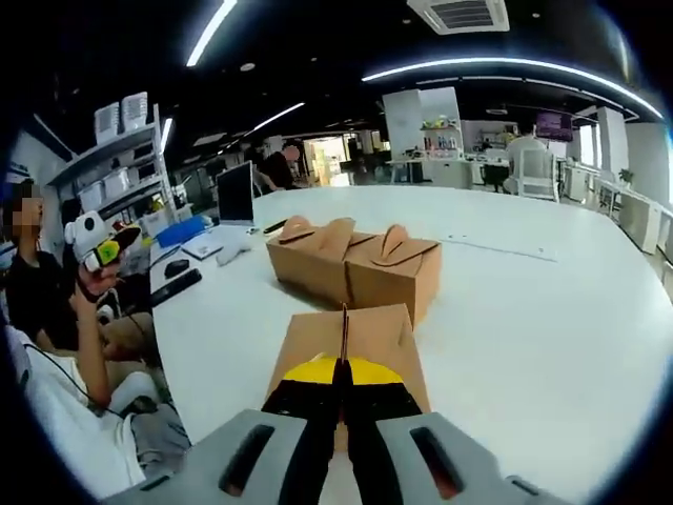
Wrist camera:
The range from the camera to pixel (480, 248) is 40 centimetres.
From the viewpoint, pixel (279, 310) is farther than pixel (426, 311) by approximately 6 centimetres.
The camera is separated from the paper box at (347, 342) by 13 centimetres.
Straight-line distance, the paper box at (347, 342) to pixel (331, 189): 121 centimetres.
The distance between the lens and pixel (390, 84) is 387 centimetres.
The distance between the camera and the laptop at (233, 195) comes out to 83 centimetres.
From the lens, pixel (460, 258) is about 39 centimetres away.
